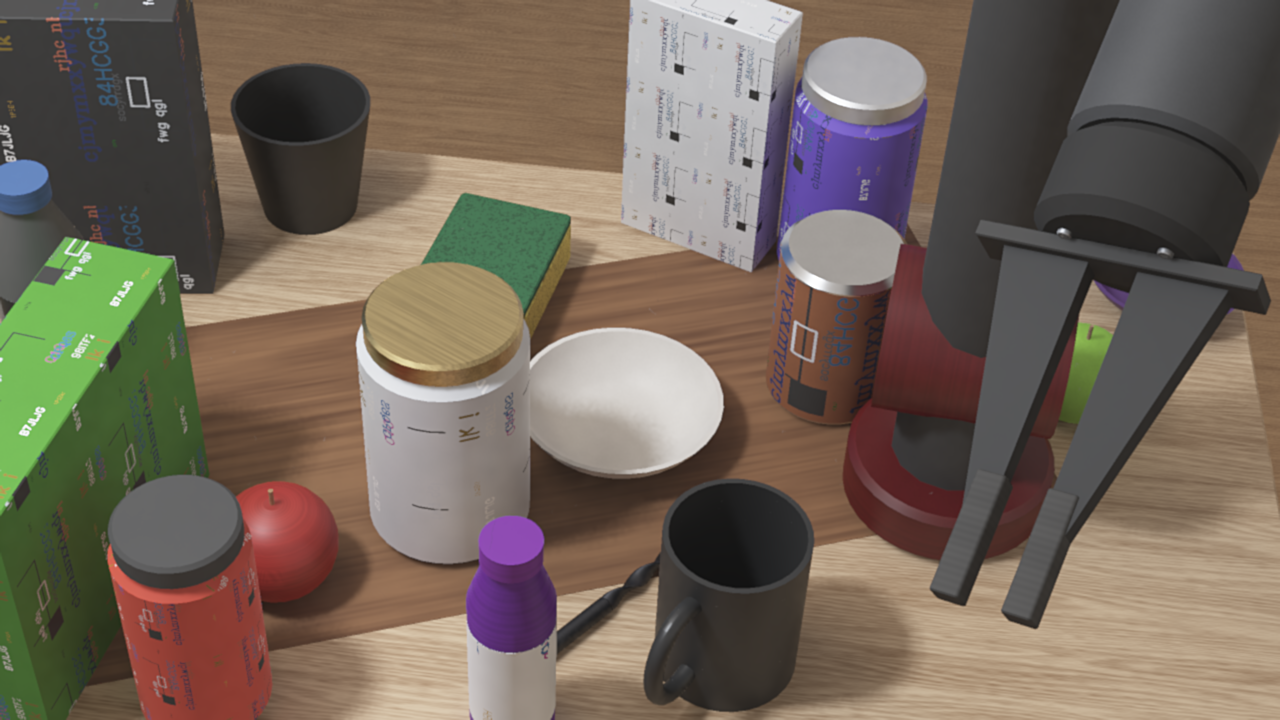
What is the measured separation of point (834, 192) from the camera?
1.18m

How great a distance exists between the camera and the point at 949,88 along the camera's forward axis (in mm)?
2883

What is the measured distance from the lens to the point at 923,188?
2707 mm

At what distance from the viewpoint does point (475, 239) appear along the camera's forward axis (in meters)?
1.21

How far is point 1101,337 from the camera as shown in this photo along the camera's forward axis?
3.735 feet

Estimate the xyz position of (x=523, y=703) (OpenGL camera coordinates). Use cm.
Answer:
(-5.7, -16.7, -94.8)

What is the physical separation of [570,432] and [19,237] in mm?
325

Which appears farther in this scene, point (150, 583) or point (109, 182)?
point (109, 182)

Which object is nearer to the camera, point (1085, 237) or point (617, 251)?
point (1085, 237)

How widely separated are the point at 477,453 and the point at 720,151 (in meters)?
0.30

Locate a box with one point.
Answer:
(709, 123)

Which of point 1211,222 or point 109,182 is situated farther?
point 109,182

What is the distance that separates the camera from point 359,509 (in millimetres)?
1091

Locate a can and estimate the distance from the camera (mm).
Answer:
(830,314), 1091 mm

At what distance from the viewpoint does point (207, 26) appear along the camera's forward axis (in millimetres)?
2921

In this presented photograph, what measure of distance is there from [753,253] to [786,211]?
37 millimetres

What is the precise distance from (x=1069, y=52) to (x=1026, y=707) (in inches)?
14.11

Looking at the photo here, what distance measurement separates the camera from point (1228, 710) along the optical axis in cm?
101.5

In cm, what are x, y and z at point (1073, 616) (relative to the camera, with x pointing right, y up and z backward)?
(23.5, -13.9, -105.7)
